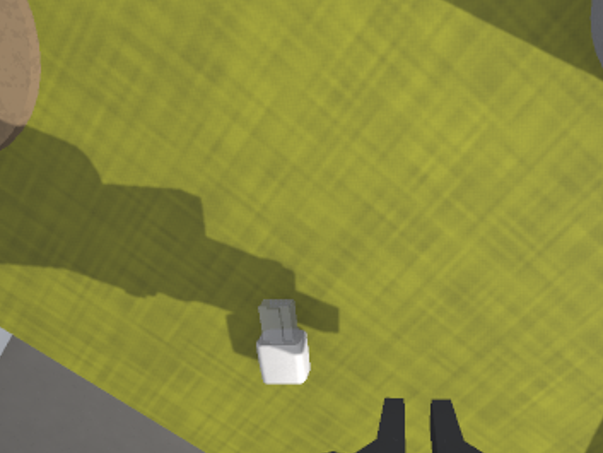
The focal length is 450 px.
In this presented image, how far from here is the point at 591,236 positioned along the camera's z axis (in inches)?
5.43

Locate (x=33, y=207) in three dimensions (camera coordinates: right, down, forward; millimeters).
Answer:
(-94, -6, 192)

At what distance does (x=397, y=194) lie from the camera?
152mm

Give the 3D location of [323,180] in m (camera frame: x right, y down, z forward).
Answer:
(0.010, -0.016, 0.158)

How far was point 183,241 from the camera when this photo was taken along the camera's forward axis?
180mm

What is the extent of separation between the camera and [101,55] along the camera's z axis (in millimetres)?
165

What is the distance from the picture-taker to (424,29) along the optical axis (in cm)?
13.4

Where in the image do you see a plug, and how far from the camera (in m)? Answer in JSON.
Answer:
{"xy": [282, 344], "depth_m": 0.170}

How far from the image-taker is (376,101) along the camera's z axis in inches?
5.71

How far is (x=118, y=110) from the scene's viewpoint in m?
0.17

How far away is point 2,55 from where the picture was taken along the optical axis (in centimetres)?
17.0
